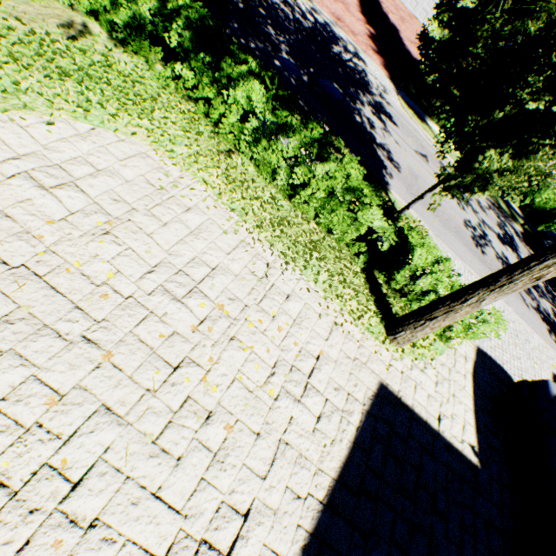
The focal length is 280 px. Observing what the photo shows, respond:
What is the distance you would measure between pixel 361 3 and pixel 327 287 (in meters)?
26.6

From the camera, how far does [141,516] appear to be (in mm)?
3031

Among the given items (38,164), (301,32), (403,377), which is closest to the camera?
(38,164)

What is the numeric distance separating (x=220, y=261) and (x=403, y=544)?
5.42 m

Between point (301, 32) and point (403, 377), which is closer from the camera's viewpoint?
point (403, 377)

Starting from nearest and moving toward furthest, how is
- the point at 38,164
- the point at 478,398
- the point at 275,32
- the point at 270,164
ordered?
the point at 38,164
the point at 270,164
the point at 478,398
the point at 275,32

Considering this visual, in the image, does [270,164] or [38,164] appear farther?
[270,164]

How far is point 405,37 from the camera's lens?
22922mm

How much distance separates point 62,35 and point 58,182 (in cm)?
389

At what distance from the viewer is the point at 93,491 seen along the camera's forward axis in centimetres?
294

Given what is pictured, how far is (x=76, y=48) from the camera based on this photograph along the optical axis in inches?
223

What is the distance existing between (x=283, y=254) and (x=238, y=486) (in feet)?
13.1

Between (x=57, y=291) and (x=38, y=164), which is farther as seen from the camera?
(x=38, y=164)

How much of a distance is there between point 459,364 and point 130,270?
800 cm

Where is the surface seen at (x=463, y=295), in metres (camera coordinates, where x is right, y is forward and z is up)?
(3.43, 5.14, -0.33)

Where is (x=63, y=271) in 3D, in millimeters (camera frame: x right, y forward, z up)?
(-2880, 3738, 88)

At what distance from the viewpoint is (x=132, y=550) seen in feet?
9.46

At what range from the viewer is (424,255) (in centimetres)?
652

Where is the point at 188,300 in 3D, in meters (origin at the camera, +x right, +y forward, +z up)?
(-1.43, 4.42, -0.35)

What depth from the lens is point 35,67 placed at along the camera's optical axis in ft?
16.4

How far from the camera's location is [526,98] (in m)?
5.48

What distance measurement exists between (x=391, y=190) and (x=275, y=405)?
28.2ft

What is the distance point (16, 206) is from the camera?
150 inches
